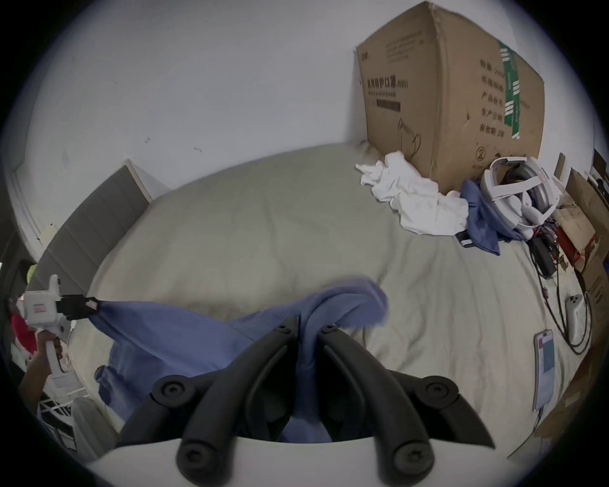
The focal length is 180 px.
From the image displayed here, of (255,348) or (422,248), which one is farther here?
(422,248)

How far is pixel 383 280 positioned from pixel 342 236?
0.408 feet

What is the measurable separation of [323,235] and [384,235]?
12.2 centimetres

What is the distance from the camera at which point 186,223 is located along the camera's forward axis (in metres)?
0.544

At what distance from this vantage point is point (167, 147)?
2.585 feet

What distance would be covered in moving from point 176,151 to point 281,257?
1046 millimetres

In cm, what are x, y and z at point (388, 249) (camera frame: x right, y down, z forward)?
(15.3, 0.9, 30.7)

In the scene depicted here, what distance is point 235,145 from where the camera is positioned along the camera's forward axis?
2.738 feet

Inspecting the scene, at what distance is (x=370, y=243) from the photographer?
32.4 centimetres

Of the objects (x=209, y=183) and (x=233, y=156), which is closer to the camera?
(x=209, y=183)

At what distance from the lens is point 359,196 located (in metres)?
0.439

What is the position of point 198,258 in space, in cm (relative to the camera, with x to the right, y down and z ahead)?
(-26.1, 3.6, 39.5)

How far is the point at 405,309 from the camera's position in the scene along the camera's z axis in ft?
0.741

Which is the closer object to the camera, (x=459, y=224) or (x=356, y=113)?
(x=459, y=224)

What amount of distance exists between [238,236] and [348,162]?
0.466m

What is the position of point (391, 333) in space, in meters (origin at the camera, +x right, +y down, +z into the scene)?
(0.119, 0.122, 0.209)

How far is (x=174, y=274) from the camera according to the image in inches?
14.77

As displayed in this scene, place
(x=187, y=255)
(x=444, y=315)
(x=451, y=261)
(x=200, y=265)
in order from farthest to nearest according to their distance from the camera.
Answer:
(x=187, y=255) > (x=200, y=265) > (x=451, y=261) > (x=444, y=315)

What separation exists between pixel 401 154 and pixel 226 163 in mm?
890

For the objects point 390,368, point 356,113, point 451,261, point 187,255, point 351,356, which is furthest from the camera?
point 356,113

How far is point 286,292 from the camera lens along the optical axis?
0.288m

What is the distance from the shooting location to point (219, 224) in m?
0.480

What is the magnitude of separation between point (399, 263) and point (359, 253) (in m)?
0.073
